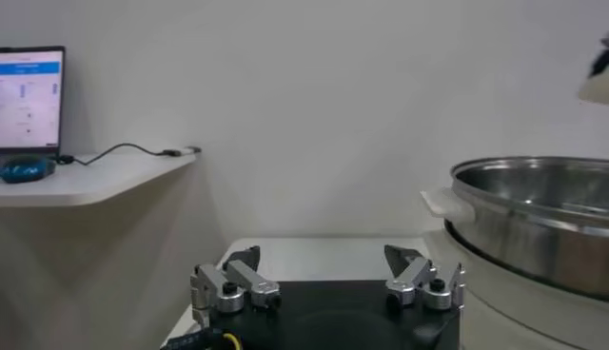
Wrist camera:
Please report the distance between the lens and the spot at (531, 311). [cm]
30.7 cm
How far is it from the spot at (572, 120) over to the spot at (524, 214), in cm?
52.9 cm
Which one is farther, camera-wise: the spot at (524, 214) or the spot at (264, 121)?
The spot at (264, 121)
Give me the depth of the spot at (104, 139). [cm]
79.3 cm
